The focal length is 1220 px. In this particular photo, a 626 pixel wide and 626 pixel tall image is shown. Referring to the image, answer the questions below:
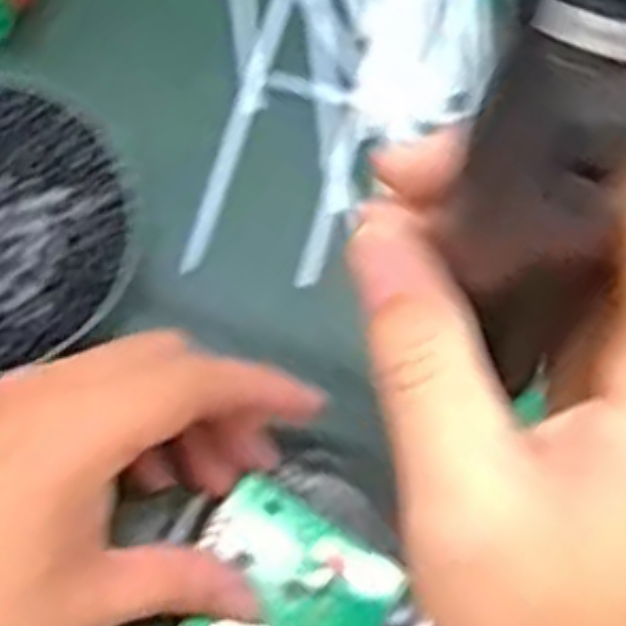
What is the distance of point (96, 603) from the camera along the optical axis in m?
0.355

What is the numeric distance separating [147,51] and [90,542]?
20.3cm

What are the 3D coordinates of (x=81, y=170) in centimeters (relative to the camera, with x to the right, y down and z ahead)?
(-8.3, -5.1, 43.2)

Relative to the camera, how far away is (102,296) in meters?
0.414

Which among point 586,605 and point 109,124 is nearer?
point 586,605

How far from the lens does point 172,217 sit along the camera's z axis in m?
0.439

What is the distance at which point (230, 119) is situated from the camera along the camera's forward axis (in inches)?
18.03

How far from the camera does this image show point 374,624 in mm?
390

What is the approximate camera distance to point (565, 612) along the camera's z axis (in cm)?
24.2

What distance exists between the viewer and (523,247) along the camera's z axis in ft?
0.814

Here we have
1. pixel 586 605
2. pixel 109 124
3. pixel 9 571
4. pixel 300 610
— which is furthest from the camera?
pixel 109 124

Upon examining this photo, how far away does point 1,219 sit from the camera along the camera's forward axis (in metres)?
0.428

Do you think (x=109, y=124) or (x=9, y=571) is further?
(x=109, y=124)

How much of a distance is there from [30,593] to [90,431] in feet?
0.152

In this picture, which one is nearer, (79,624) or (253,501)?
(79,624)

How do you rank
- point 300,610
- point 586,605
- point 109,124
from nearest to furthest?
point 586,605
point 300,610
point 109,124

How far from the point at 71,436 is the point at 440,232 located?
14.1 cm

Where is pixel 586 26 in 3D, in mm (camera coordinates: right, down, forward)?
(38, -40, 170)

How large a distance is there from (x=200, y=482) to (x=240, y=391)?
0.053 metres

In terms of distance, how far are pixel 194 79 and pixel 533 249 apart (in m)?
0.246

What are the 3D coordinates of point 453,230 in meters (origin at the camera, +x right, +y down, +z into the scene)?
(0.028, -0.017, 0.251)

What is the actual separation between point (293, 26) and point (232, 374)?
168mm

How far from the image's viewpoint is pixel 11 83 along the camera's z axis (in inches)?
17.35
